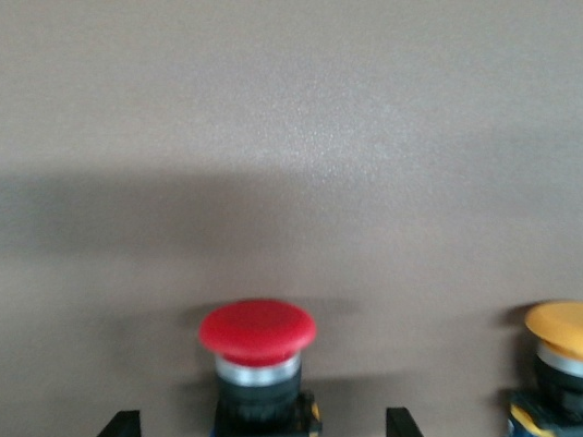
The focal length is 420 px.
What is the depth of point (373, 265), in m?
0.158
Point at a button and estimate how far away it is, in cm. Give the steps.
Location: (257, 332)
Endpoints: (198, 333), (315, 333)
Span in the image = 315 - 198 = 117 px
Physical span ≈ 3.8 cm
Depth = focal length · physical span / span in the image = 420 · 3.8 / 117 = 13.6 cm
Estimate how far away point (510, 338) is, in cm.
17.0
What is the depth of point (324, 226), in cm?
15.3
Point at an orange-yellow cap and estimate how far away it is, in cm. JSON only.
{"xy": [580, 332], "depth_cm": 14.7}
